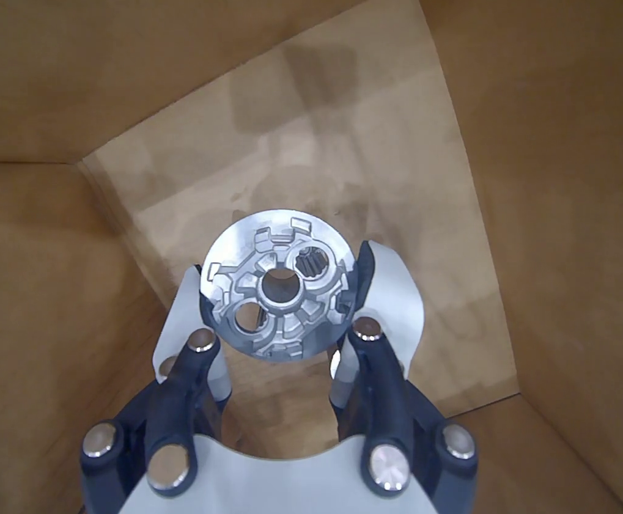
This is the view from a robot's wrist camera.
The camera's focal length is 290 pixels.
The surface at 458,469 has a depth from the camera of 6.6 cm.
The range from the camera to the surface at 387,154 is 17.9 cm.
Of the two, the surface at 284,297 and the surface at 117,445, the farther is the surface at 284,297.
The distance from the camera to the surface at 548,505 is 16.4 cm.
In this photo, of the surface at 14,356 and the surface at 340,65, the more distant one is the surface at 340,65.
